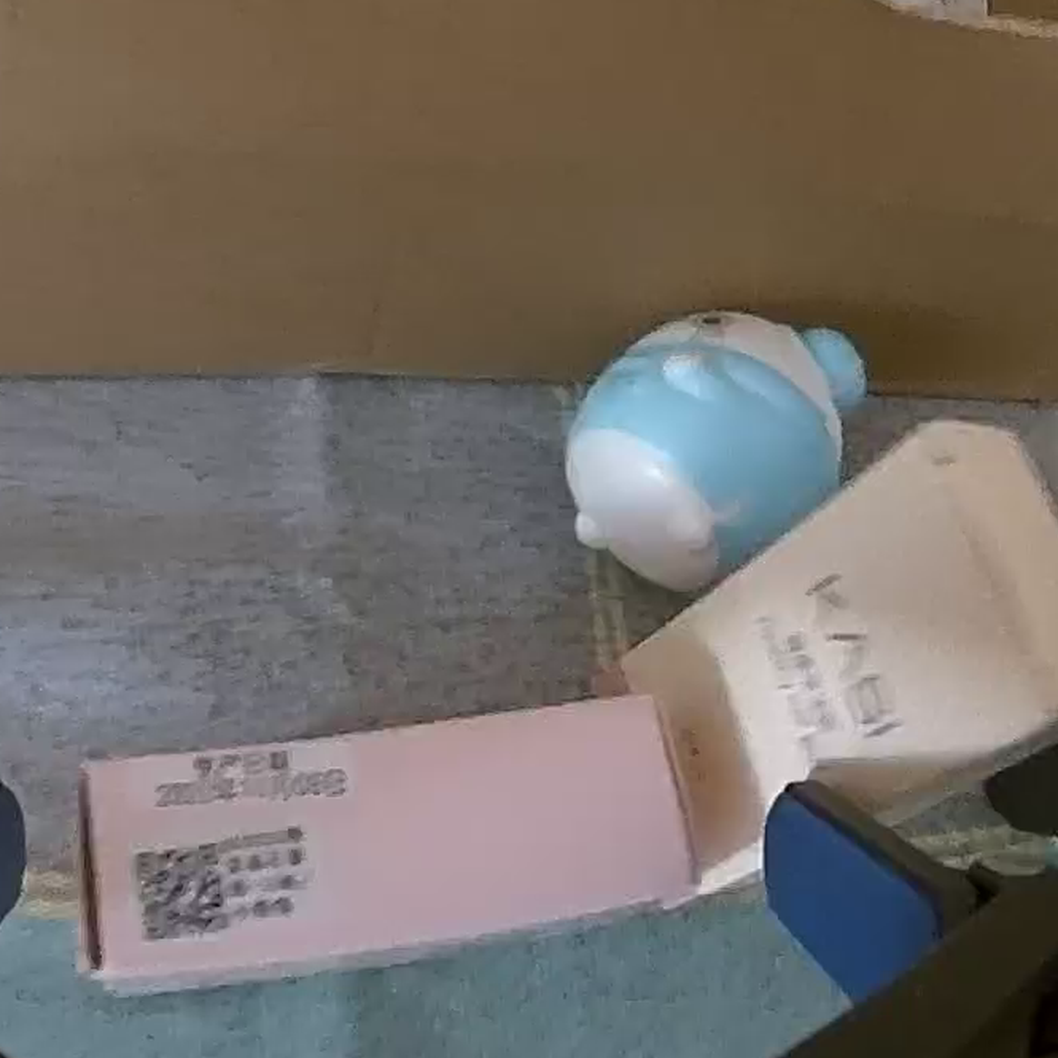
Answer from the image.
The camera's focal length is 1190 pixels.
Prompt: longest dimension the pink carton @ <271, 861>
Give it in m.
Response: 0.075 metres

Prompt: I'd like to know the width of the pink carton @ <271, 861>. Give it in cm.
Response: 2.8 centimetres

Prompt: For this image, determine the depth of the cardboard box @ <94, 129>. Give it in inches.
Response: 5.9 inches

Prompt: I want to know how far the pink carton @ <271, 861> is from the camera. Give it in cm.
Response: 13.8 centimetres

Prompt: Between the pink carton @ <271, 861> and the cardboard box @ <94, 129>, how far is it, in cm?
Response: 9.7 centimetres

